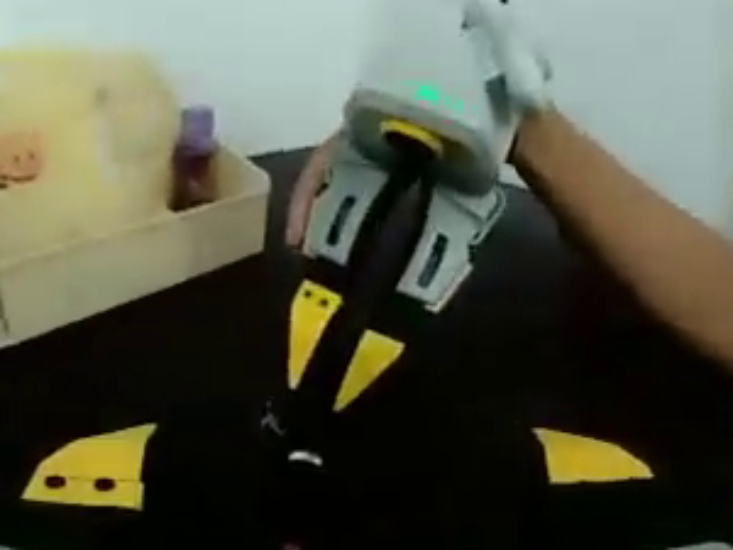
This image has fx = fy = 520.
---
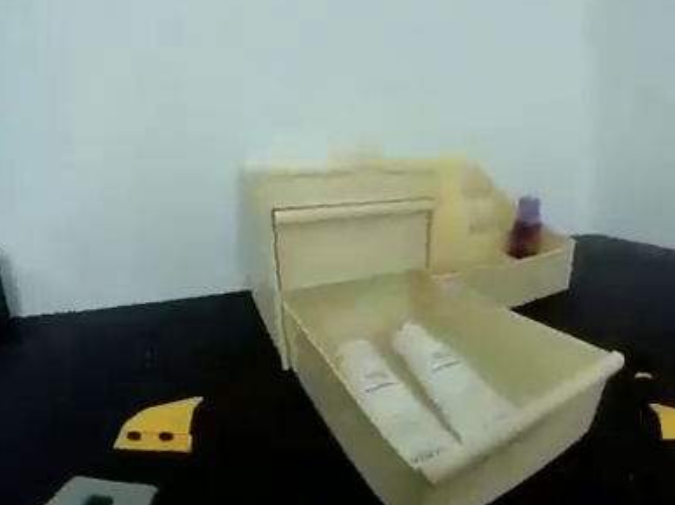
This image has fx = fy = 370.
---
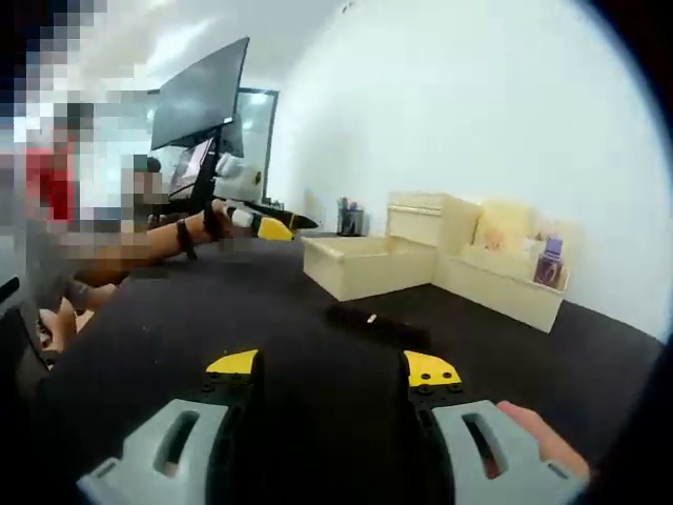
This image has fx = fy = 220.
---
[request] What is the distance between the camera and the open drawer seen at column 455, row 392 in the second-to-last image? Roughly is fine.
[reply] 201 millimeters.
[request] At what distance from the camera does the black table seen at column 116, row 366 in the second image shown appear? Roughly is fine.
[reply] 271 millimeters.
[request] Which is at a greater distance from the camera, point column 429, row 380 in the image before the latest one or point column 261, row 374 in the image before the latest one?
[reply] Point column 261, row 374 in the image before the latest one.
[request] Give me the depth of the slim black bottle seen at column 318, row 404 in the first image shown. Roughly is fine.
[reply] 250 millimeters.
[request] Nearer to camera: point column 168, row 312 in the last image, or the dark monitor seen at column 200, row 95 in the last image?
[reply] Point column 168, row 312 in the last image.
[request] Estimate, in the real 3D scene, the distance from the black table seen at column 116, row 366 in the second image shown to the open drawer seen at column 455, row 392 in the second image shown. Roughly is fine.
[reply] 275 millimeters.
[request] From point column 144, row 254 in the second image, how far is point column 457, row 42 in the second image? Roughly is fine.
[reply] 536 millimeters.
